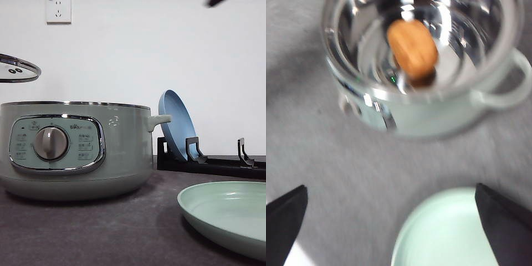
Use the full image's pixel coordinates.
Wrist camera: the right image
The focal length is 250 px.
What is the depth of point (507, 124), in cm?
37.6
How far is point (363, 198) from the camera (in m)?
0.367
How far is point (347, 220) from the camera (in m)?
0.360
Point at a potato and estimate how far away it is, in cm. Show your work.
Pixel: (413, 49)
Edge pixels: (400, 19), (426, 75)
Size in pixels = √((426 − 400)² + (75 − 19)²) = 62 px
True size ≈ 8.7 cm
Depth = focal length × true size ÷ size in pixels = 250 × 8.7 ÷ 62 = 35.1 cm
